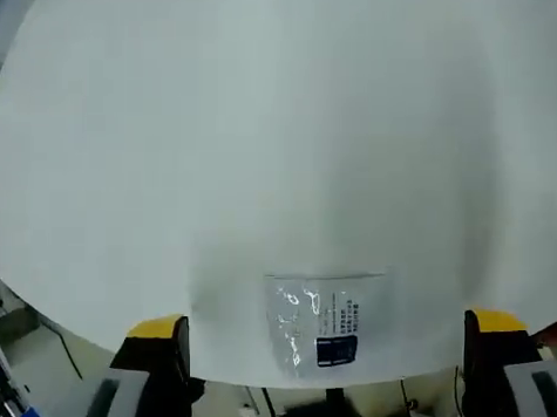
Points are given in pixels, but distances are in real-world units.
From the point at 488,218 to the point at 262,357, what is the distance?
0.493 feet

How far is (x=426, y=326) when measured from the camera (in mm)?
108

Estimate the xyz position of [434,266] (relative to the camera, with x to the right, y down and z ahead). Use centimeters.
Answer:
(7.8, 3.1, 10.6)

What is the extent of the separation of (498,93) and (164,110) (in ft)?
0.64

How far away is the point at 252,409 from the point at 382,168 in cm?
141.5

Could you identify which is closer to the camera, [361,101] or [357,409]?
[361,101]

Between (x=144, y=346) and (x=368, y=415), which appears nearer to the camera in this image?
(x=144, y=346)

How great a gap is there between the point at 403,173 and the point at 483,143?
5.4 centimetres

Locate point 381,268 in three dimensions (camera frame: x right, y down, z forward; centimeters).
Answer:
(4.9, 3.0, 11.0)

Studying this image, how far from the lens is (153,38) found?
0.12 metres

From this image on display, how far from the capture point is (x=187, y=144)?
12.1 cm

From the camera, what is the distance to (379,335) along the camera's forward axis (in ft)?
0.37

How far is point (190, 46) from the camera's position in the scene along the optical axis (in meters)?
0.12

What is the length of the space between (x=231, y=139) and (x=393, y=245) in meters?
0.09

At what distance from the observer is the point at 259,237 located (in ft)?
0.39

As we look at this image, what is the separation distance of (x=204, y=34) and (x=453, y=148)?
0.503 feet

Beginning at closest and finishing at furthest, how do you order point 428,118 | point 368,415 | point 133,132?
point 428,118 < point 133,132 < point 368,415

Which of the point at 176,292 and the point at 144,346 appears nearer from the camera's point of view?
the point at 144,346

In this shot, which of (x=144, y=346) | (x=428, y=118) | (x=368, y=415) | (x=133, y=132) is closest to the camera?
(x=144, y=346)

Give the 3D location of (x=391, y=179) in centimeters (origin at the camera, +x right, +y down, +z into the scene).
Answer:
(5.2, -1.3, 10.6)

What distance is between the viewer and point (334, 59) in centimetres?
10.6

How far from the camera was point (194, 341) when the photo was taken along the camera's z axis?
132 mm

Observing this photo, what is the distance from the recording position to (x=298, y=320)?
11.9 centimetres
